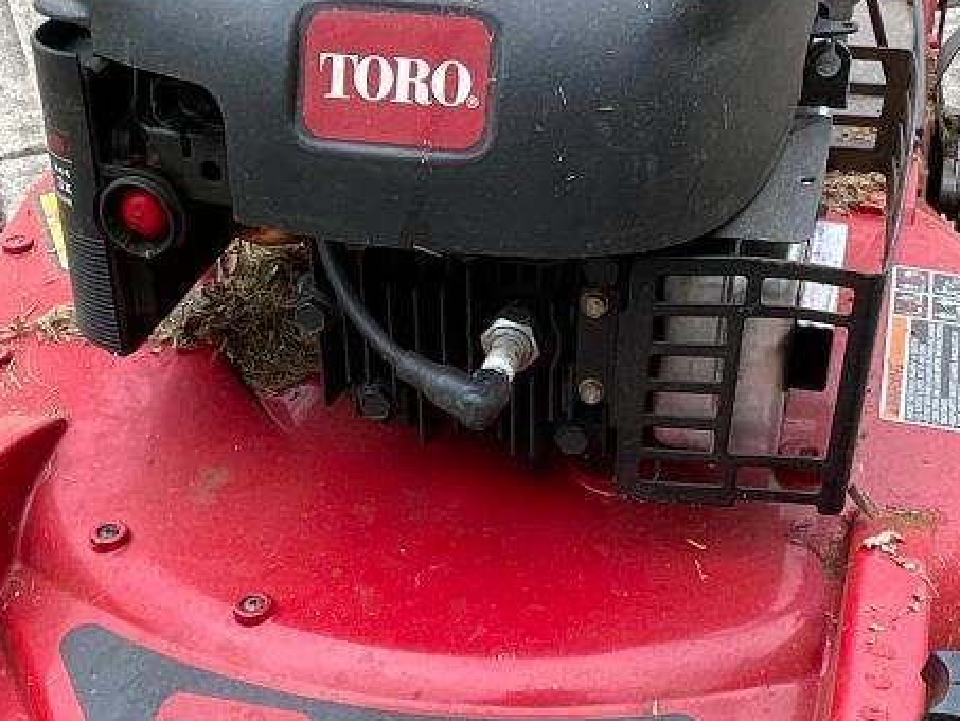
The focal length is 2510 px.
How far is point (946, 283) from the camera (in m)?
1.197
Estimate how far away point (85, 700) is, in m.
0.977
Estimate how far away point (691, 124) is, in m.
0.863
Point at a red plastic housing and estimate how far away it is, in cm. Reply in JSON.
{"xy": [435, 666], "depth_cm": 96.7}
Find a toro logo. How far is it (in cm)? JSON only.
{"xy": [397, 79], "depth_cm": 85.6}
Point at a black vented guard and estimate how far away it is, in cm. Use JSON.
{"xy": [717, 323], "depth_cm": 98.3}
